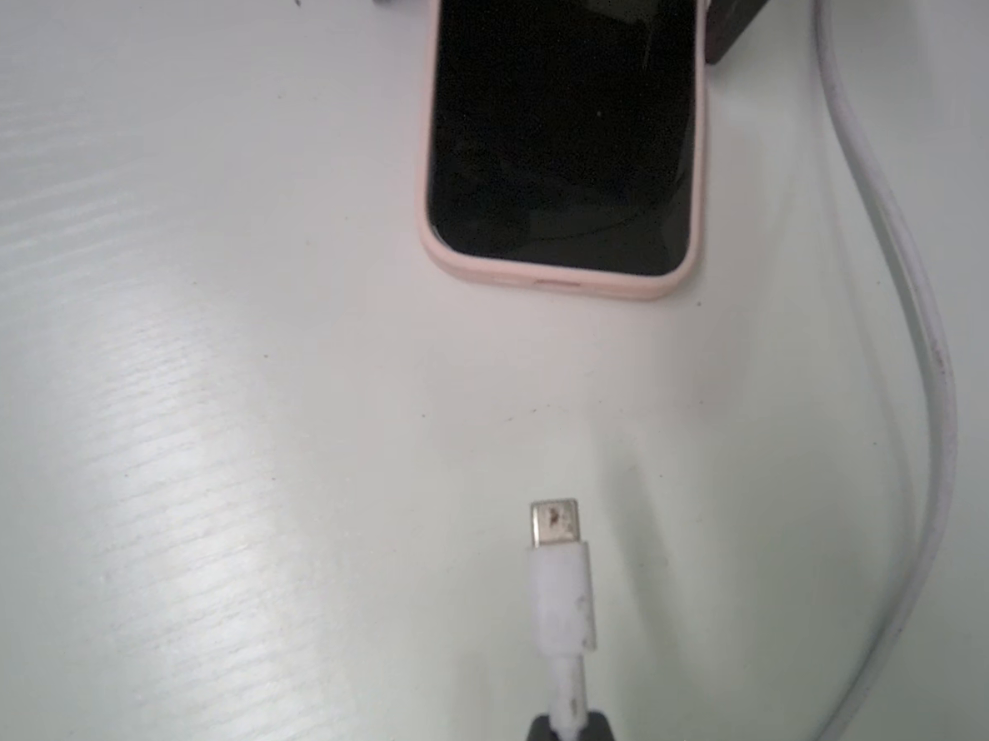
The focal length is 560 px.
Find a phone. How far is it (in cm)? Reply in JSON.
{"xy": [562, 186], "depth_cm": 15.8}
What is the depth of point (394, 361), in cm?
15.0
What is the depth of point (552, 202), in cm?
15.7
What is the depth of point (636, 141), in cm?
16.3
